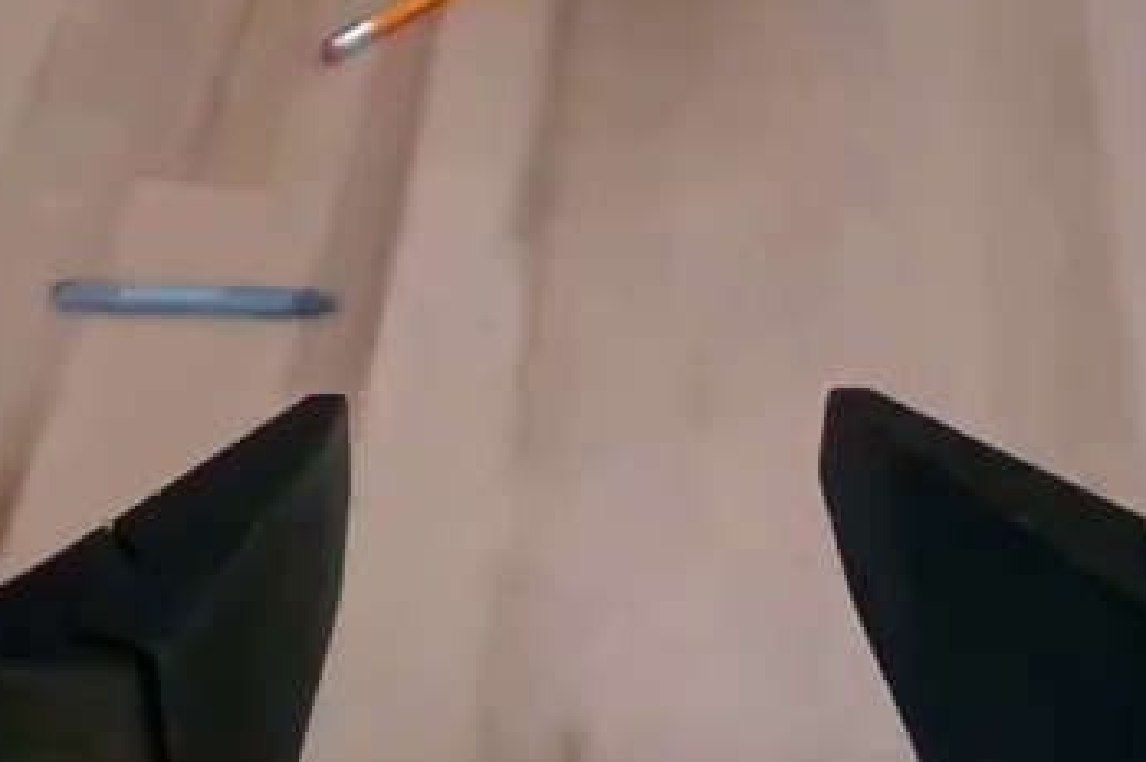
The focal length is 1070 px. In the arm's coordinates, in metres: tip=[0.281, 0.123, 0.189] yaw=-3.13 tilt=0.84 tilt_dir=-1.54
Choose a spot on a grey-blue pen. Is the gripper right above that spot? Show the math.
Grey-blue pen: at (100, 297)
Spot straight below the gripper: (539, 661)
Gap right in the image ≈ -0.135 m
Gap up in the image ≈ 0.107 m
Image right, in the arm's axes = (cos(yaw), sin(yaw)) = (cos(-3.13), sin(-3.13)) = (-1.000, -0.012)
Image up, in the arm's axes = (-sin(yaw), cos(yaw)) = (0.012, -1.000)
Move = gap right × image right + gap up × image up = -0.135 × (-1.000, -0.012) + 0.107 × (0.012, -1.000) = (0.136, -0.105) m
Goal = tip + move = (0.281, 0.123) + (0.136, -0.105) = (0.417, 0.018) m
Length of the move = √(0.136² + (-0.105)²) = 0.172 m
Lined up (within 0.02 m)? 0.172 ≥ 0.02, so no
